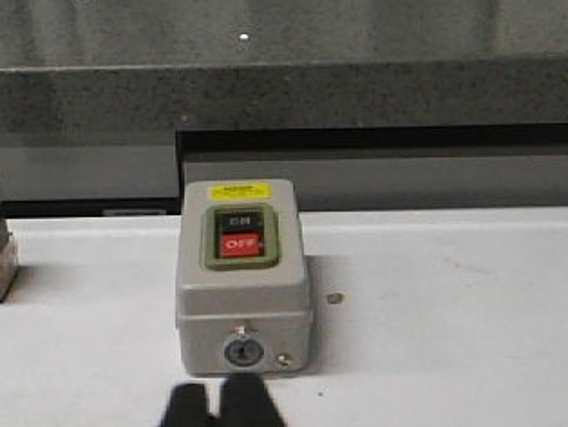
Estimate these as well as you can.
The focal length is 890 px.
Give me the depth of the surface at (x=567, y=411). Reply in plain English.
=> Looks like 38.4 centimeters.
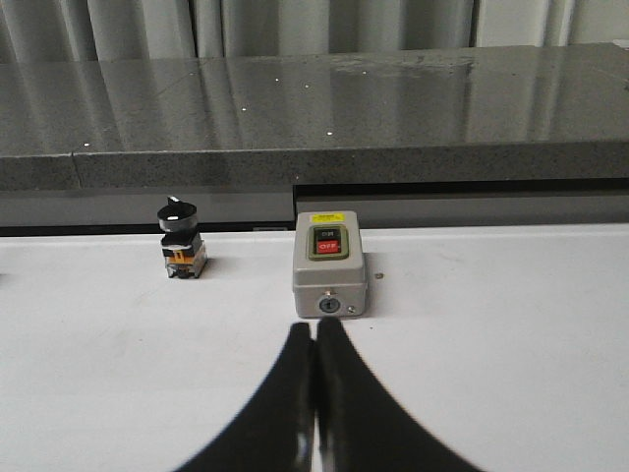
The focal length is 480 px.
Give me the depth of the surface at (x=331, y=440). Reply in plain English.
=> Looks like 7.3 centimeters.
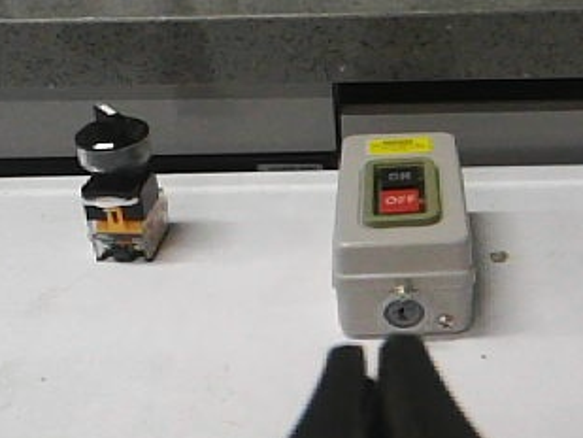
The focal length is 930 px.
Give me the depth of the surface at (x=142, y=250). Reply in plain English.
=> Looks like 46.7 centimeters.
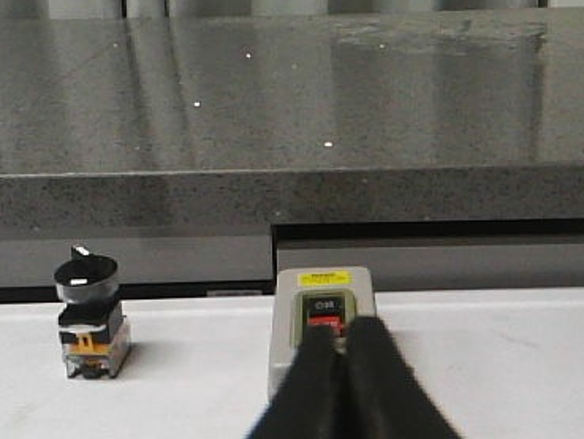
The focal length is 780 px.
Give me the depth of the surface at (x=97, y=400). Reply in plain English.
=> Looks like 45.7 centimeters.
